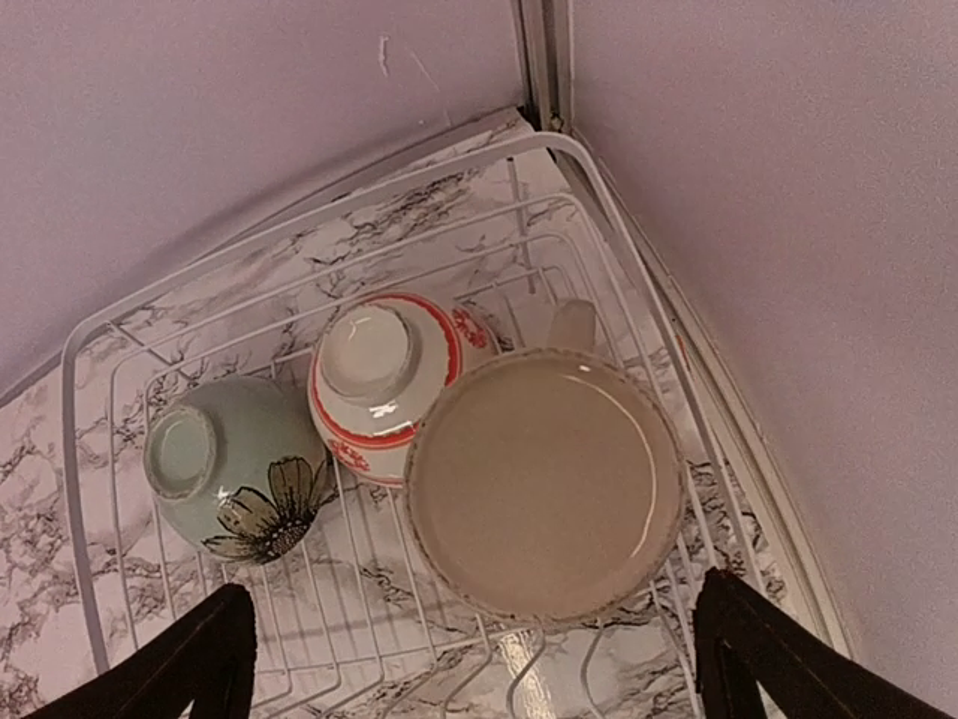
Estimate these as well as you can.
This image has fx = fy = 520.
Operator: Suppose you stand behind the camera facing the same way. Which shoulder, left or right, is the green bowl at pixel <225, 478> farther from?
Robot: Right
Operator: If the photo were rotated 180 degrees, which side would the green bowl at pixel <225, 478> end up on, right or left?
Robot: Right
